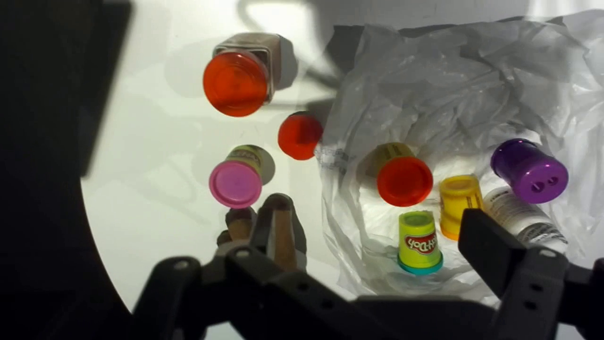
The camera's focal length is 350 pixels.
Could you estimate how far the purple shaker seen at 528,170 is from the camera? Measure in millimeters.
Estimated at 306mm.
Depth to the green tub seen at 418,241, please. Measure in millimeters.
The green tub seen at 418,241 sits about 369mm away.
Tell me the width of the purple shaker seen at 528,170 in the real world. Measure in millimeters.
My estimate is 43mm.
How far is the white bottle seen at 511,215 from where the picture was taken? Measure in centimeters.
32.9cm, roughly.
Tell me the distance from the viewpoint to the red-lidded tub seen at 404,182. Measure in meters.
I'd estimate 0.322m.
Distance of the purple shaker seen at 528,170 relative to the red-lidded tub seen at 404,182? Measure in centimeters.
They're about 10.6cm apart.
